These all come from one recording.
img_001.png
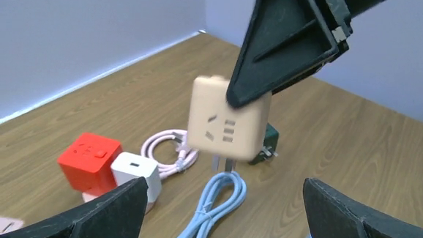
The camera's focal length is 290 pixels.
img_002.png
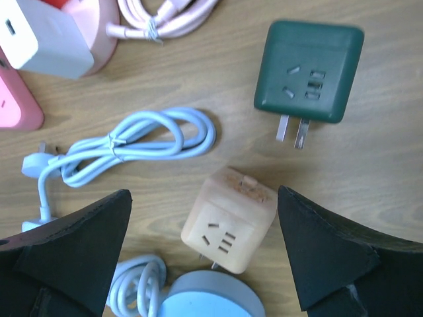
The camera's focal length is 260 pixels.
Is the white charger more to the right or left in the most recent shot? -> Left.
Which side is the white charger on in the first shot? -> Left.
